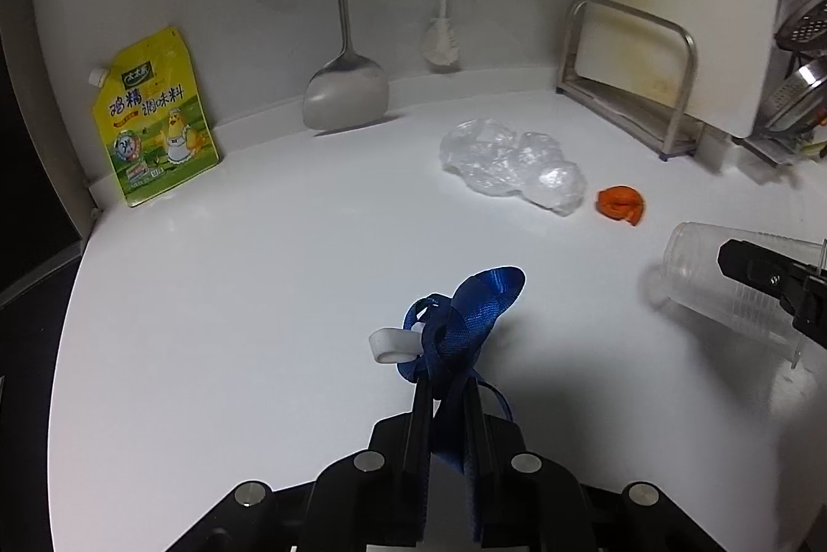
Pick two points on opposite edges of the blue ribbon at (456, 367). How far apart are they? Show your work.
Real size ≈ 6.2 cm
Edges: (448, 462), (465, 280)
Apparent size = √((465 - 448)² + (462 - 280)²) = 183 px
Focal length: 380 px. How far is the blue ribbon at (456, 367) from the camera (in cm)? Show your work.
Depth = focal length × real size / apparent size = 380 × 6.2 / 183 = 12.9 cm
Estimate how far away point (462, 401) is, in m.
0.11
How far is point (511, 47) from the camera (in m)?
0.45
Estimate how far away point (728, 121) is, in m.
0.30
